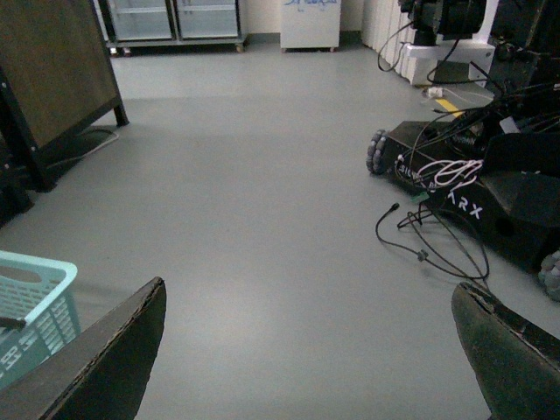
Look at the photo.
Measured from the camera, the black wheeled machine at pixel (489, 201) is 82.4 cm away.
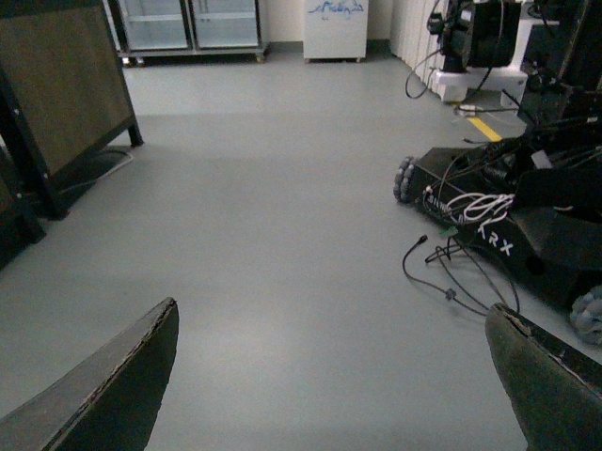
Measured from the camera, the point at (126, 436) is 7.6 cm away.
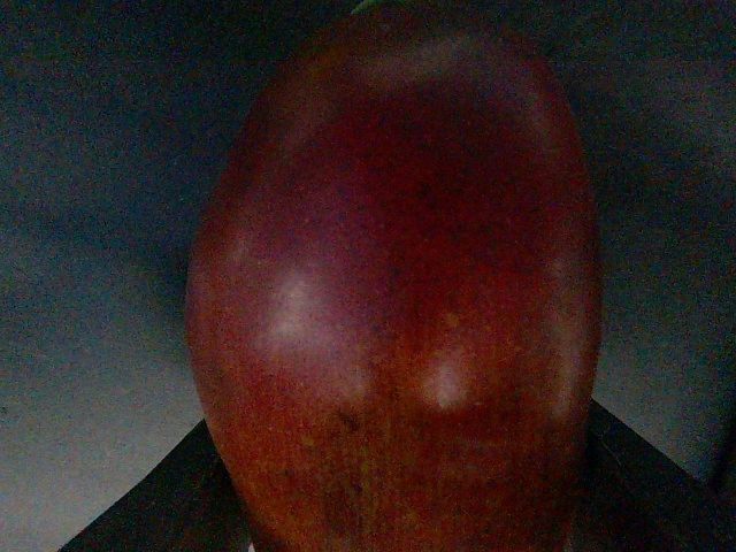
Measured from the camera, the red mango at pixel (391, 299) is 6.0 cm away.
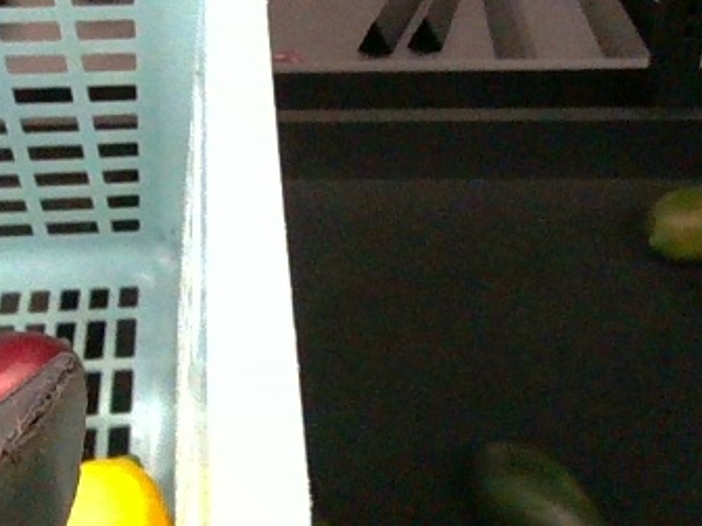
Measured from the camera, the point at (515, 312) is 68.2 cm away.
